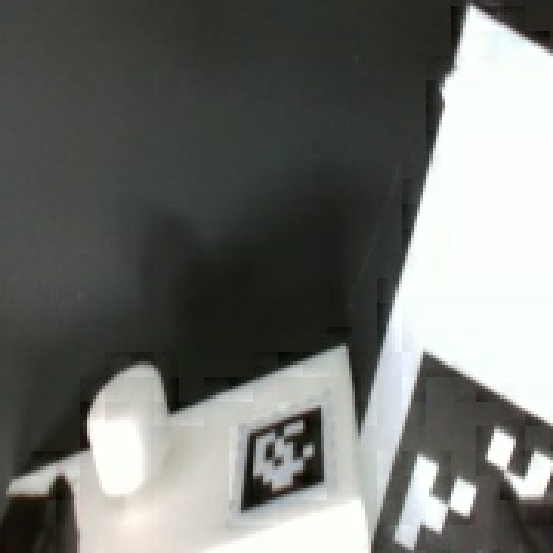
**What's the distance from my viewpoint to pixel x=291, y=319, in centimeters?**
14 centimeters.

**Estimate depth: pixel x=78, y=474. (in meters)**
0.15 meters.

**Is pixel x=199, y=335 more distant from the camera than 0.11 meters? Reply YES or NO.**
YES.

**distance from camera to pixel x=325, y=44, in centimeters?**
13 centimeters.

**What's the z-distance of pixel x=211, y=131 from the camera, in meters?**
0.13 meters.

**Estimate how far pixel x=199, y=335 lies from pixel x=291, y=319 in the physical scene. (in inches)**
1 inch.

